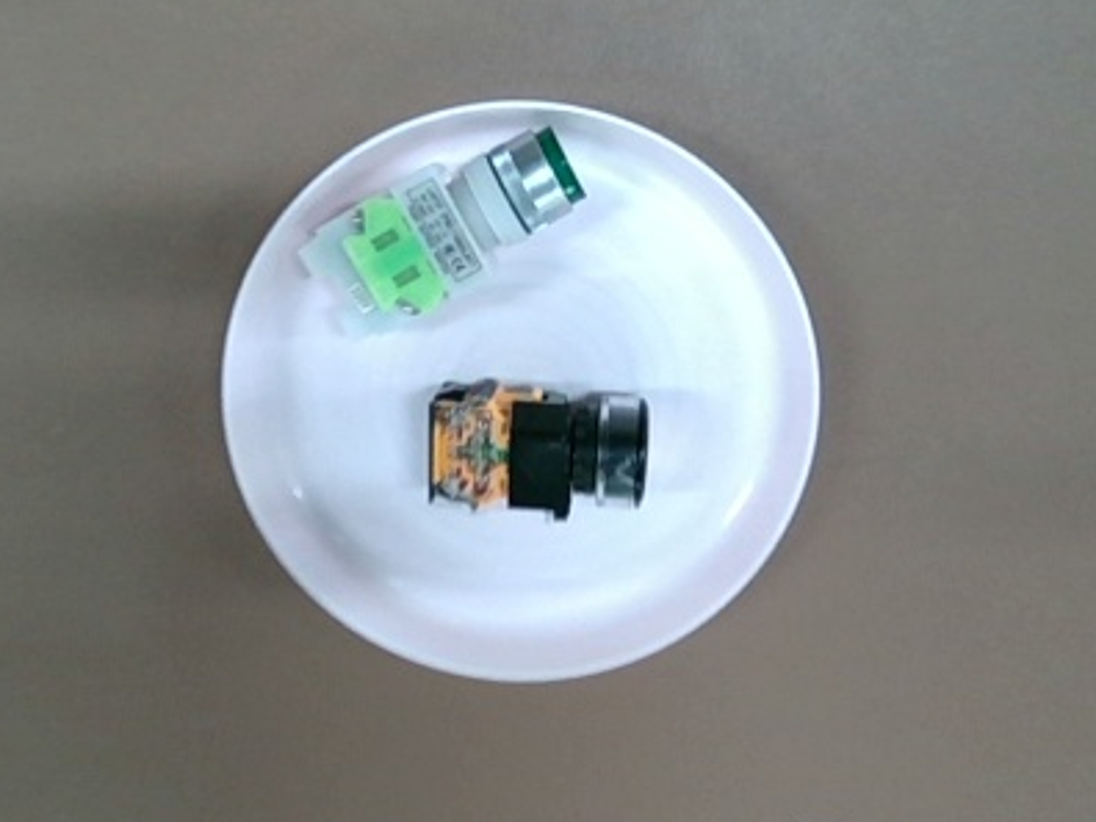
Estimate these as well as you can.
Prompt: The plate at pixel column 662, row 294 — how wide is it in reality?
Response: 18.4 centimetres

